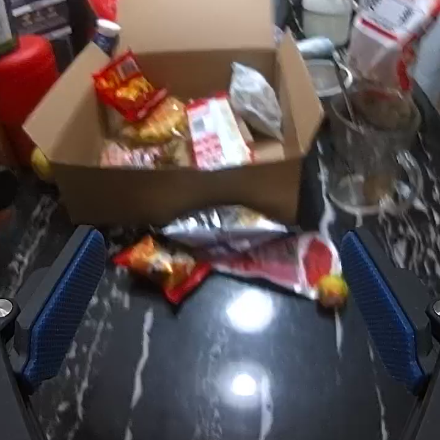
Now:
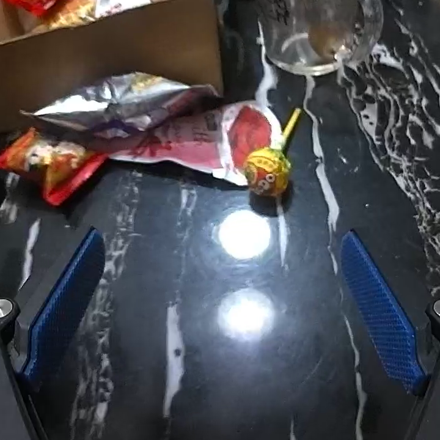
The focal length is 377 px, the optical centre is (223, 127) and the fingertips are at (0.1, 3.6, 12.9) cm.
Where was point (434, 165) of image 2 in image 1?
out of view
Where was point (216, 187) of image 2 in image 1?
[293, 298]
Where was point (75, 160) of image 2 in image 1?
[188, 268]
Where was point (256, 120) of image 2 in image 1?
[321, 249]
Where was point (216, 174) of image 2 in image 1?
[296, 289]
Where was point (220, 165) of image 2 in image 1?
[298, 282]
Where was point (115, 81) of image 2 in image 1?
[223, 211]
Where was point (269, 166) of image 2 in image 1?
[334, 288]
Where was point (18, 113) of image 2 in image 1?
[143, 225]
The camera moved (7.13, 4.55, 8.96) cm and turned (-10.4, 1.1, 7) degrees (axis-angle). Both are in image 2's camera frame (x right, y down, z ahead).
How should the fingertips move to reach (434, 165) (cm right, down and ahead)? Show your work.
Same point in image 1: out of view, so can't triangulate
Depth by eye: about 21.1 cm
Right of the camera: about 13.3 cm
Down from the camera: about 2.4 cm
From the fingertips = (right, down, depth) - fingertips = (13.3, 2.4, 21.1) - (0.1, 3.6, 12.9) = (13.2, -1.2, 8.2) cm
Is that point where the fingertips would close? no
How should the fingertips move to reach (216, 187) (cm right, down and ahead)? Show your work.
Same point in image 1: (293, 298)
Lens distortion: too large to triangulate
Depth by eye: about 22.5 cm
Right of the camera = (x - centre x) * depth / focal length = (216 - 223) * 22.5 / 377 = -0.4 cm
Down from the camera = (y - centre y) * depth / focal length = (187 - 127) * 22.5 / 377 = 3.6 cm
From the fingertips = (right, down, depth) - fingertips = (-0.4, 3.6, 22.5) - (0.1, 3.6, 12.9) = (-0.5, 0.0, 9.6) cm
Is that point where the fingertips would close? no
